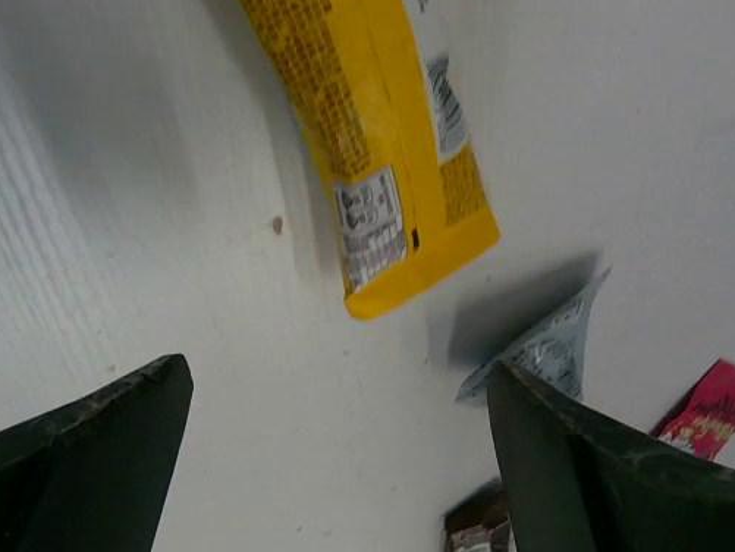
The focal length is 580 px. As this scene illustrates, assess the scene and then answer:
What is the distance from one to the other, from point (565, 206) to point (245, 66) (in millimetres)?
146

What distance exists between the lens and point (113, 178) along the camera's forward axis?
169 mm

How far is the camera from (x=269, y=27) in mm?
147

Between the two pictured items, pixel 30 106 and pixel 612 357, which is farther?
pixel 612 357

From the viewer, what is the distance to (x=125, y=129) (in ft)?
0.54

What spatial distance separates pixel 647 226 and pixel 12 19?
260 millimetres

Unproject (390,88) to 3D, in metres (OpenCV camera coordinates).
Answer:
(0.006, -0.051, 0.159)

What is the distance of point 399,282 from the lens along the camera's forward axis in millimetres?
201

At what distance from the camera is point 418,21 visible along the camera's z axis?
15.8 cm

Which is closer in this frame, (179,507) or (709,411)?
(179,507)

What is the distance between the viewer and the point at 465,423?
307mm

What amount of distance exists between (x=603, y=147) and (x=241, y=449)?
200 mm

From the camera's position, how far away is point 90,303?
0.616 ft

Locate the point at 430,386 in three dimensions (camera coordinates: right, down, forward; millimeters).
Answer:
(31, 54, 279)

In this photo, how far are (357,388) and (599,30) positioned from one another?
6.71 inches

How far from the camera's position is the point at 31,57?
0.478 feet

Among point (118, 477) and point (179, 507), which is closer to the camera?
point (118, 477)

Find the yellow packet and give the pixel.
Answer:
[367, 118]
